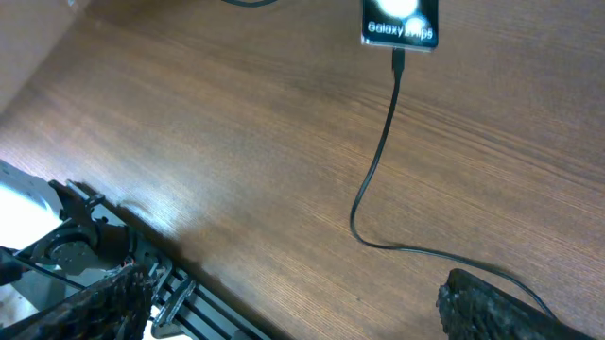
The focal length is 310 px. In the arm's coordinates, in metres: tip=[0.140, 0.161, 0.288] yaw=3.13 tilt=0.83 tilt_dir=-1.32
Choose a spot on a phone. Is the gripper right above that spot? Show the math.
Phone: pixel (402, 24)
Where the gripper would land: (371, 286)
Gap right in the picture ≈ 0.056 m
Gap up in the picture ≈ 0.211 m
Picture right, in the arm's axes = (cos(yaw), sin(yaw)) = (cos(3.13), sin(3.13)) = (-1.000, 0.012)
Picture up, in the arm's axes = (-sin(yaw), cos(yaw)) = (-0.012, -1.000)
Move = gap right × picture right + gap up × picture up = 0.056 × (-1.000, 0.012) + 0.211 × (-0.012, -1.000) = (-0.059, -0.210) m
Goal = tip + move = (0.140, 0.161) + (-0.059, -0.210) = (0.081, -0.049) m
Length of the move = √((-0.059)² + (-0.210)²) = 0.218 m
Lined up (within 0.02 m)? 0.218 ≥ 0.02, so no
